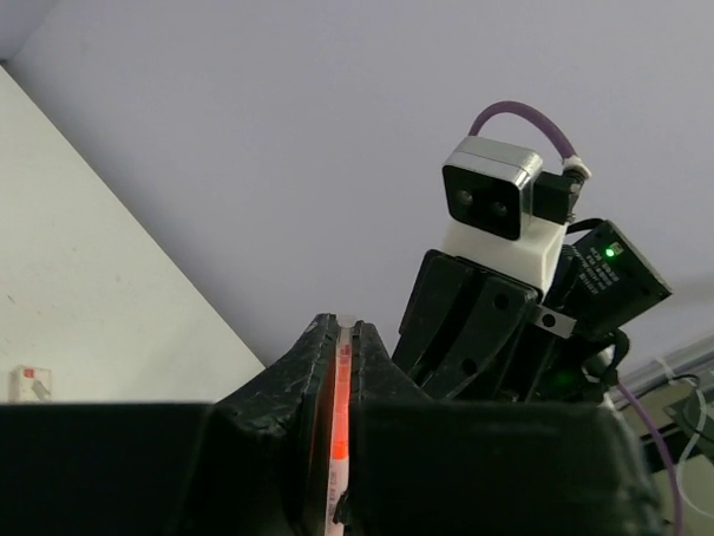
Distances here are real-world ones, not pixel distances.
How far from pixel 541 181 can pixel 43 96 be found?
31.84 inches

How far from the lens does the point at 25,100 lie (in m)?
0.681

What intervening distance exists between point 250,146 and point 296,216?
12.8 cm

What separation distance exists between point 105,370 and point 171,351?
0.110 meters

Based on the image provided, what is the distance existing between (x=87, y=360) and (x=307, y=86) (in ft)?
1.530

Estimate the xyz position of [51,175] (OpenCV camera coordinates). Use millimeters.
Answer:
(-421, -127, 640)

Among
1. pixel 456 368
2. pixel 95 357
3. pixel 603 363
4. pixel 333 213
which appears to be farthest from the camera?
pixel 333 213

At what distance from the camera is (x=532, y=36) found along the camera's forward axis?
2.029 feet

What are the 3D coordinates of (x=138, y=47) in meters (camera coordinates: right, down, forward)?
(-0.325, -0.327, 0.694)

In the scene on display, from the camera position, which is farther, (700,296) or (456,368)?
(700,296)

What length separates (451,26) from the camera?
631 mm

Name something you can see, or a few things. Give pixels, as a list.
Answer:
- pen (338, 393)

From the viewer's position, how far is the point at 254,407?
0.252ft

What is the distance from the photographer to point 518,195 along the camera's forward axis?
8.36 inches

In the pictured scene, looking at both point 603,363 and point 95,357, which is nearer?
point 603,363

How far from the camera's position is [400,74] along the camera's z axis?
26.07 inches

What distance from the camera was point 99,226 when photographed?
66.0 cm

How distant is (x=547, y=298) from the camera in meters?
0.270
